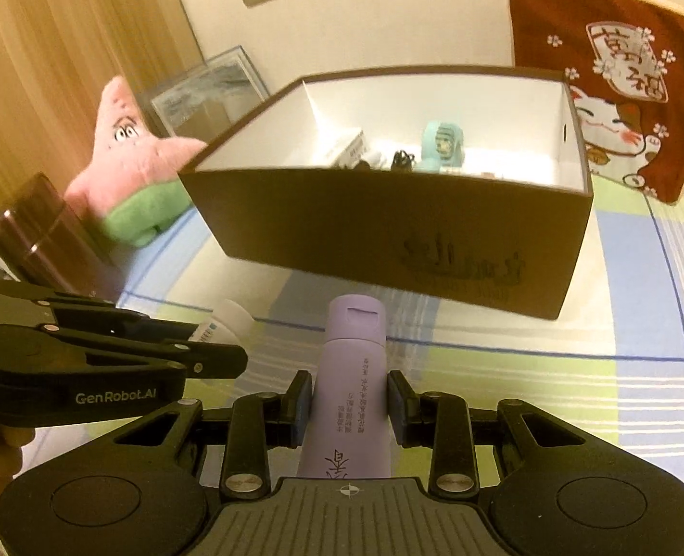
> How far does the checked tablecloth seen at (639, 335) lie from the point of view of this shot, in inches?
8.2 inches
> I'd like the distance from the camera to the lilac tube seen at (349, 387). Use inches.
4.8 inches
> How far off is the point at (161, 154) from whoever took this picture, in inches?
16.7 inches
